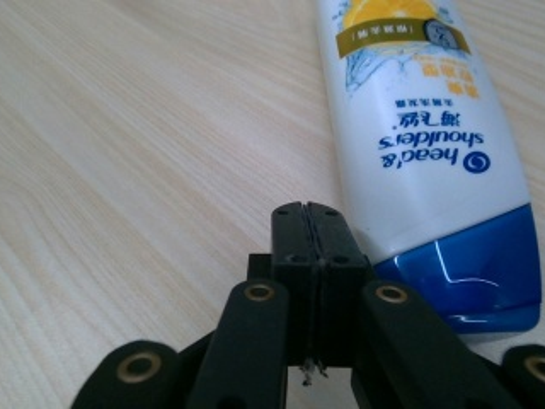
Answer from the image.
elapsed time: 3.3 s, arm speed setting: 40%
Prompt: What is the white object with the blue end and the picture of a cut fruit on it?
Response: A Head & Shoulders shampoo bottle

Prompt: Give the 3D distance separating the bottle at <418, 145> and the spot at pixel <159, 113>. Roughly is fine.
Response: 118 millimetres

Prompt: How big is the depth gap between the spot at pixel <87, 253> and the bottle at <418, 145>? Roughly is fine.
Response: 31 millimetres

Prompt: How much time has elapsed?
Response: The elapsed time is 3.3 s.

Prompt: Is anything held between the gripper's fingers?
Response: No, nothing

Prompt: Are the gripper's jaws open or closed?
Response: The gripper is closed.

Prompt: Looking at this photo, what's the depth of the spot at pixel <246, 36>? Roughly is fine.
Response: 193 millimetres

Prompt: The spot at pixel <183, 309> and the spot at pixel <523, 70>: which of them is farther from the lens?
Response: the spot at pixel <523, 70>

